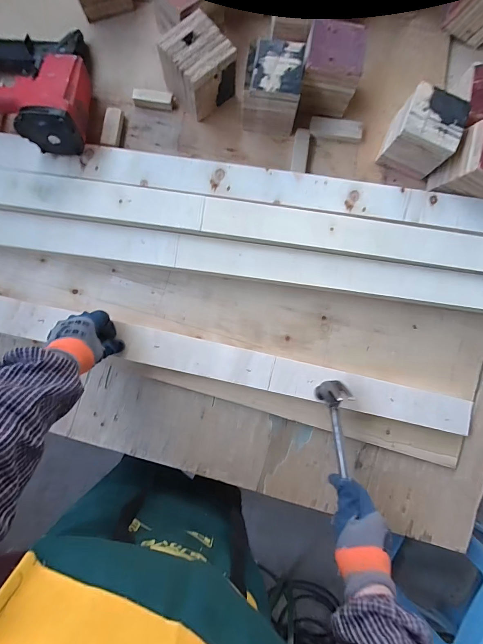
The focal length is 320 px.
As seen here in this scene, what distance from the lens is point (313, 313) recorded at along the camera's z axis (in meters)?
0.561

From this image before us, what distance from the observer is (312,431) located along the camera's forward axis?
1.820 ft

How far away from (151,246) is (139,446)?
1.122ft

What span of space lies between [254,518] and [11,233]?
109.2 cm

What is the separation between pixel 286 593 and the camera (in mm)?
1026

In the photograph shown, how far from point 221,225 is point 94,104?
31.5 cm

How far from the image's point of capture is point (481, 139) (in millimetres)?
497

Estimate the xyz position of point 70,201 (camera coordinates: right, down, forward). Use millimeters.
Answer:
(-274, -192, 517)

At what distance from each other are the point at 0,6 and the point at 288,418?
35.73 inches

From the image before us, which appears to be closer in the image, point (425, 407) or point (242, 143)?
point (425, 407)

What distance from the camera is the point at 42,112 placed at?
47.5 centimetres

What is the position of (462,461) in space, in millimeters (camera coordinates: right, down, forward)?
(386, 244, 556)

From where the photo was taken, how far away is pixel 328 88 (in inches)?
20.77

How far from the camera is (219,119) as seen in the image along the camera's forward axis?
584 millimetres

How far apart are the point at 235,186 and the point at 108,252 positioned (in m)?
0.237

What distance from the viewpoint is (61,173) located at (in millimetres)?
523

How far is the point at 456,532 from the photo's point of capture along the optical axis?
56.2 centimetres

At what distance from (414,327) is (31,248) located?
668 millimetres

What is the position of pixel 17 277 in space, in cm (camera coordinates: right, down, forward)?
(-37.4, -7.4, 53.5)
